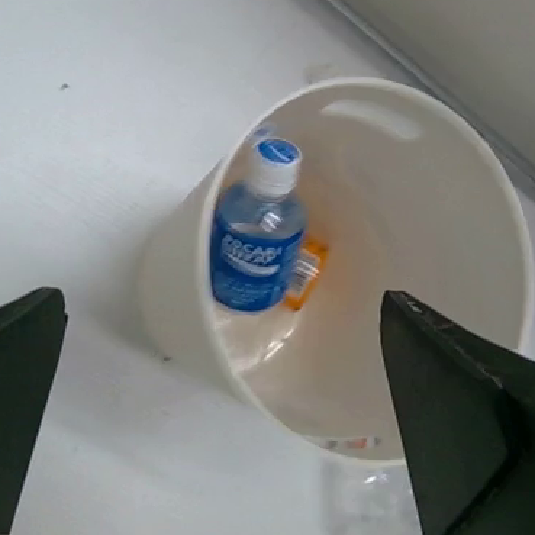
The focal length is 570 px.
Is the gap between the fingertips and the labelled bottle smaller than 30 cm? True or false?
True.

